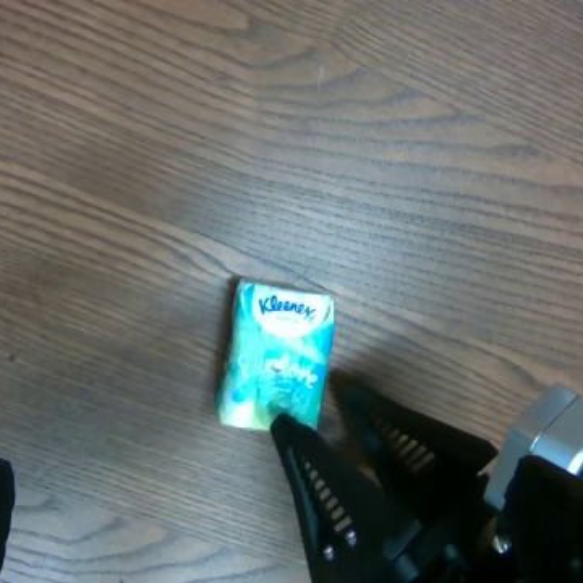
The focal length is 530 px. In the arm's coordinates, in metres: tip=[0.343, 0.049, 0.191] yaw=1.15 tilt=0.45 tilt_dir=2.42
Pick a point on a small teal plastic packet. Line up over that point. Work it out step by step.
Small teal plastic packet: at (276, 373)
Spot straight below the gripper: (202, 344)
Error right in the image ~ 0.036 m
Error up in the image ~ -0.012 m
Image right, in the arm's axes = (cos(yaw), sin(yaw)) = (cos(1.15), sin(1.15)) = (0.408, 0.913)
Image up, in the arm's axes = (-sin(yaw), cos(yaw)) = (-0.913, 0.408)
Move = error right * image right + error up * image up = 0.036 * (0.408, 0.913) + (-0.012) * (-0.913, 0.408) = (0.026, 0.028) m
Goal = tip + move = (0.343, 0.049) + (0.026, 0.028) = (0.369, 0.077) m
Length of the move = sqrt(0.026**2 + 0.028**2) = 0.038 m
Already lined up (within 0.02 m)? 0.038 >= 0.02, so no
